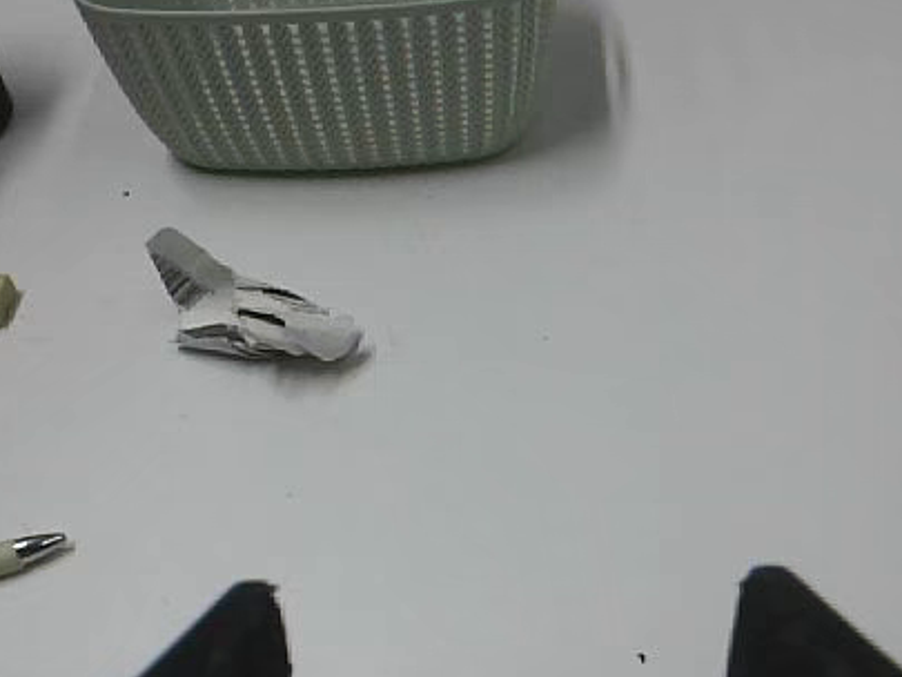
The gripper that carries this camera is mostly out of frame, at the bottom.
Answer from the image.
Depth aside, aligning with the basket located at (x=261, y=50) needs a move of 9.4 cm left and 2.7 cm up.
Laterally, the paper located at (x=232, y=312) lies away from the gripper tips by 10.6 cm left.
